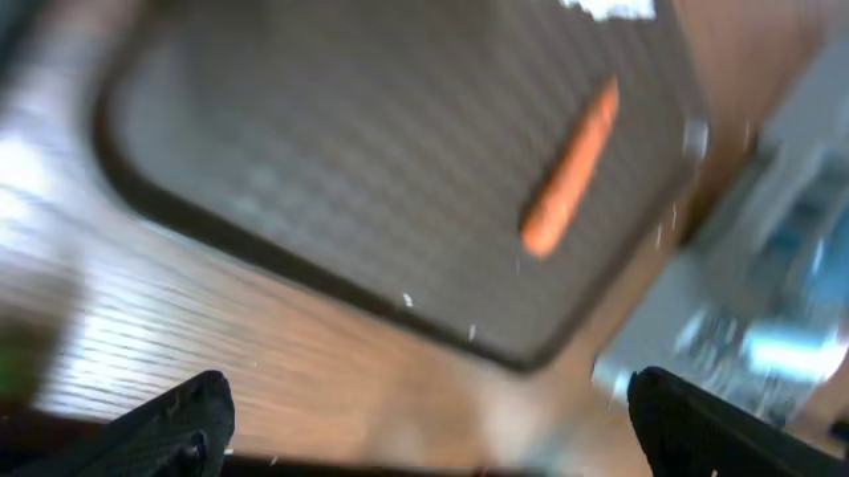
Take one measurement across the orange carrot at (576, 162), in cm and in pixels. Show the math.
Real span: about 14.7 cm
Endpoints: (528, 253), (618, 85)
Span in the image = sqrt((618 - 528)^2 + (253 - 85)^2) = 191 px
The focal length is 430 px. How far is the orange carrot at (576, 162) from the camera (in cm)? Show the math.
Depth = focal length * real span / span in the image = 430 * 14.7 / 191 = 33.1 cm
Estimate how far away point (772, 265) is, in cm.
42.7
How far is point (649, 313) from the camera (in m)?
0.483
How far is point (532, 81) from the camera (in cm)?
28.6
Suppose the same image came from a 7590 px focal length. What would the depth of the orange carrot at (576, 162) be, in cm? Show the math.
Depth = focal length * real span / span in the image = 7590 * 14.7 / 191 = 584.2 cm
